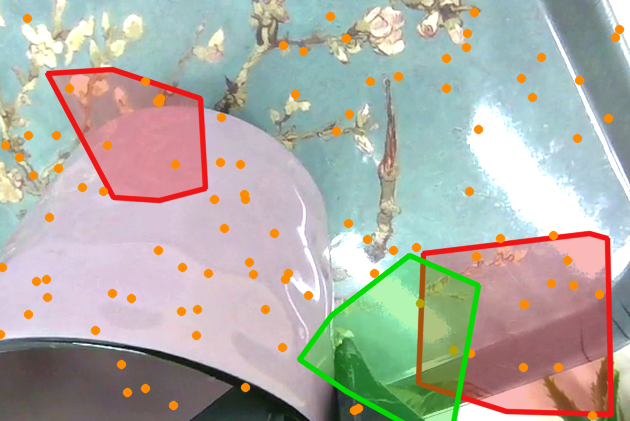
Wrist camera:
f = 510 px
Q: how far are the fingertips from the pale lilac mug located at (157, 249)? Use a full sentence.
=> From the fingertips, the distance to the pale lilac mug located at (157, 249) comes to 6.4 centimetres.
